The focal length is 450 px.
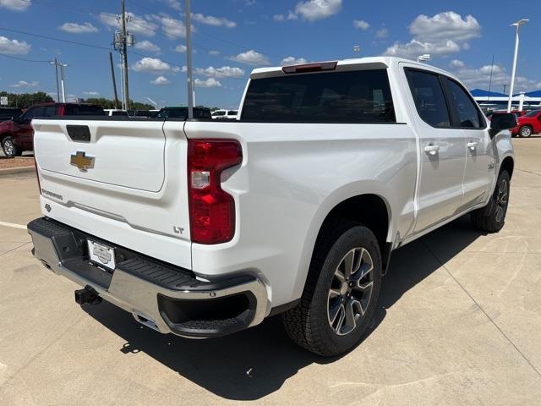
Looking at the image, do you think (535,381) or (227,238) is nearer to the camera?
(227,238)

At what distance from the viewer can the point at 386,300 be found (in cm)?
379

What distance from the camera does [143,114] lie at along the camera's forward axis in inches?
923

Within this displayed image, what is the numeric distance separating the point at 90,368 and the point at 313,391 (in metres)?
1.38

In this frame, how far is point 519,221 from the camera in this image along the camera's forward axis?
6.48 m

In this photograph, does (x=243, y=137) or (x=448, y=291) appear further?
(x=448, y=291)

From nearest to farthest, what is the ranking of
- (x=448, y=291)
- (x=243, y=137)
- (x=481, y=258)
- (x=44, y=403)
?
(x=243, y=137) → (x=44, y=403) → (x=448, y=291) → (x=481, y=258)

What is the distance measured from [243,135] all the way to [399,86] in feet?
6.20

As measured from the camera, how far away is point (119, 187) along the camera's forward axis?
2377 mm

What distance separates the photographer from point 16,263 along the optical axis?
4.63 meters

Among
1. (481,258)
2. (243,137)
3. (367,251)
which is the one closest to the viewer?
(243,137)

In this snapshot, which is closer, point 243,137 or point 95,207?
point 243,137

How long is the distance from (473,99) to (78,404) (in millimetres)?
4533

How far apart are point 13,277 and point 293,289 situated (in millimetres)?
3142

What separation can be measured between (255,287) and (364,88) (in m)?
2.15

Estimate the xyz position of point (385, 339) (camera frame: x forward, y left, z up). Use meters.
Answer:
(3.14, -0.80, -0.95)

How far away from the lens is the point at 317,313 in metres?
2.59

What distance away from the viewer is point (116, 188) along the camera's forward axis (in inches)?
94.7

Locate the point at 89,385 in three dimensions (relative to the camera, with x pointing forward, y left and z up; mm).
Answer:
(2633, 1057, -1062)

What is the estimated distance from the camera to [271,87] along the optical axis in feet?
13.7

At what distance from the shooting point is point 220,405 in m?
2.47

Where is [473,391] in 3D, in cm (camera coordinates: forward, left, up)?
(258, -116, -107)

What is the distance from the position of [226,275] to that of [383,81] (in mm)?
2226
